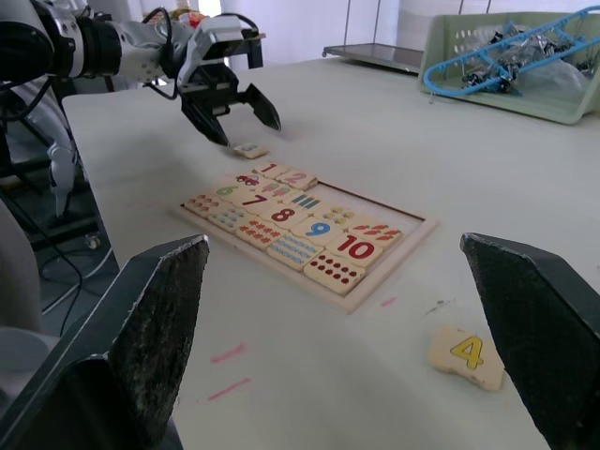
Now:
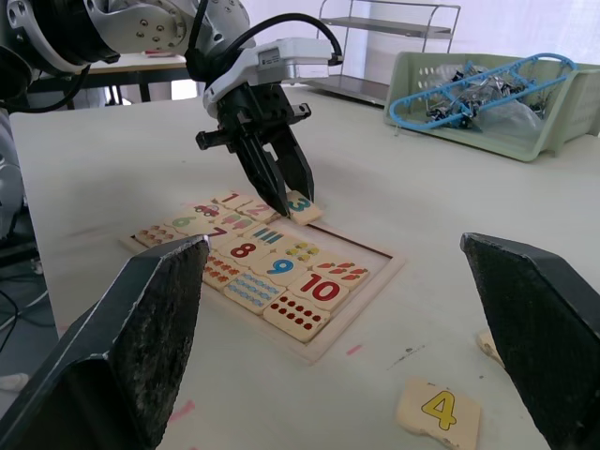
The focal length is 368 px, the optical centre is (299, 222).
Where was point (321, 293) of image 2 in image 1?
[356, 252]
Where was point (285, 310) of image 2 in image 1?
[323, 267]
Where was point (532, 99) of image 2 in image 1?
[578, 58]
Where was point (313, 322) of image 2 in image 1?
[350, 277]
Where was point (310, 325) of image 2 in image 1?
[347, 280]
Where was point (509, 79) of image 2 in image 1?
[553, 37]
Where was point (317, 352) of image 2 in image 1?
[354, 303]
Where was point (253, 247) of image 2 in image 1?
[292, 212]
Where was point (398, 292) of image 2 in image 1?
[431, 251]
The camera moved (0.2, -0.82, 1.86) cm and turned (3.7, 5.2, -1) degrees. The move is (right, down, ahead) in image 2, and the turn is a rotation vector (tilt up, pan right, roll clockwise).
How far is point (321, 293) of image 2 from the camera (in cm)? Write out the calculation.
Same point in image 1: (356, 252)
Lens distortion: small
Without the rotation = (356, 252) rotated by (-3.7, -5.2, 1) degrees = (322, 276)
Disparity in y = 276 - 293 = -17 px
Pixels from centre = 276 - 222 = 54 px
Depth = (focal length · move down - pixels from centre · move ahead) / disparity = (368 · (-0.82) - 54 · 1.86) / (-17) = (-301.76 - 100.44) / (-17) = -402.2 / (-17) = 23.7 cm
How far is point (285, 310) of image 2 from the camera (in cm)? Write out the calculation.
Same point in image 1: (323, 267)
Lens distortion: small
Without the rotation = (323, 267) rotated by (-3.7, -5.2, 1) degrees = (289, 291)
Disparity in y = 291 - 310 = -19 px
Pixels from centre = 291 - 222 = 69 px
Depth = (focal length · move down - pixels from centre · move ahead) / disparity = (368 · (-0.82) - 69 · 1.86) / (-19) = (-301.76 - 128.34) / (-19) = -430.1 / (-19) = 22.6 cm
